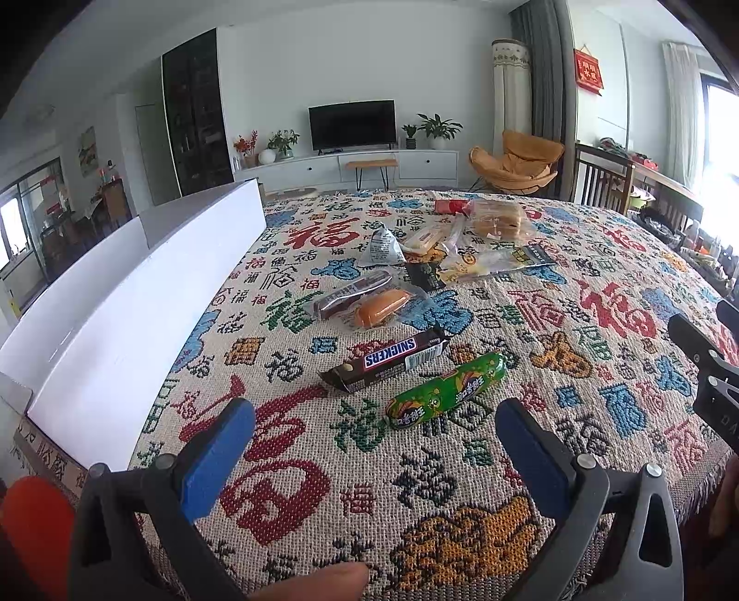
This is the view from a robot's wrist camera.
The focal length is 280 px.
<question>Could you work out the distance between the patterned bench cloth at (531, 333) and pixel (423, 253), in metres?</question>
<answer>0.176</answer>
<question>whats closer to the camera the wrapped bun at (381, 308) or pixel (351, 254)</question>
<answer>wrapped bun at (381, 308)</answer>
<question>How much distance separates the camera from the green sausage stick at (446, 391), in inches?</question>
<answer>6.9</answer>
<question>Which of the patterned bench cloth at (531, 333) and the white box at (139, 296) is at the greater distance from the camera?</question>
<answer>patterned bench cloth</answer>
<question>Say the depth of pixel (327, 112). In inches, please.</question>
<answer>92.2</answer>
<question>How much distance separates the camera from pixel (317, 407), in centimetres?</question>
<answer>19.6</answer>
